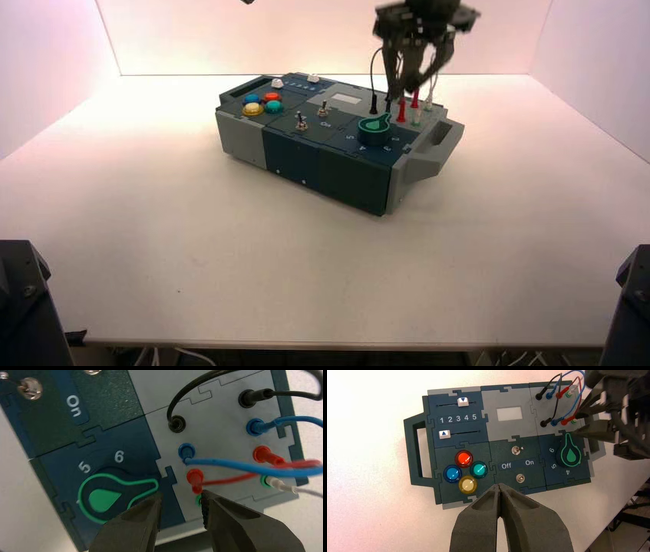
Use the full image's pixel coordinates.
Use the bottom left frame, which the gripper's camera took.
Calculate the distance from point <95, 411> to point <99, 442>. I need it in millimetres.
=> 26 mm.
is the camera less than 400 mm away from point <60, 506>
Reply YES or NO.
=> YES.
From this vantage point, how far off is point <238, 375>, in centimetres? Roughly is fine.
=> 15 cm.
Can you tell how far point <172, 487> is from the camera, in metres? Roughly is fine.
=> 0.17 m.
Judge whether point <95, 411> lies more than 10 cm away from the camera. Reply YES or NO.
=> YES.
